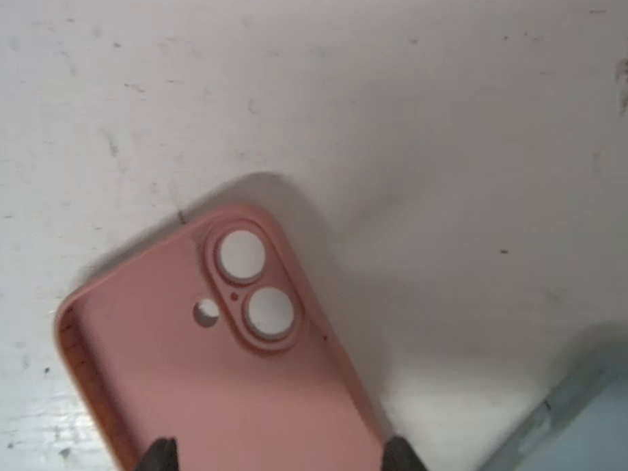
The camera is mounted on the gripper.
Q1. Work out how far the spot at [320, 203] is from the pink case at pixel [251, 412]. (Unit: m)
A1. 0.063

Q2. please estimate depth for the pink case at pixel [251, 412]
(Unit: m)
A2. 0.142

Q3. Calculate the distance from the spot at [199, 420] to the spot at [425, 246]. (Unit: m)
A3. 0.084

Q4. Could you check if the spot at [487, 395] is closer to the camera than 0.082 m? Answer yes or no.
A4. no

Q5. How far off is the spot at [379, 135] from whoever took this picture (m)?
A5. 0.129

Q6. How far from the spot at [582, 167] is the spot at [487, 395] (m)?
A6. 0.064

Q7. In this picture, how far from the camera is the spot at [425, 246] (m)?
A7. 0.133

